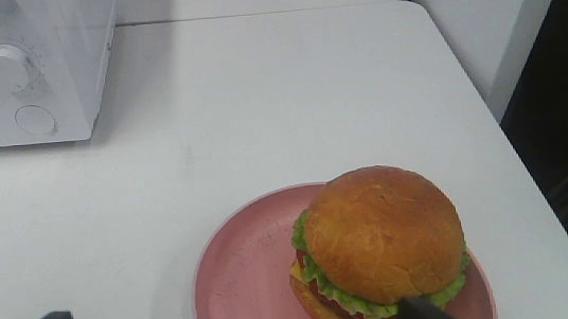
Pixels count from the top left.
Input: how wide is the round button at x=34, y=120, more than 7.3 centimeters?
Output: no
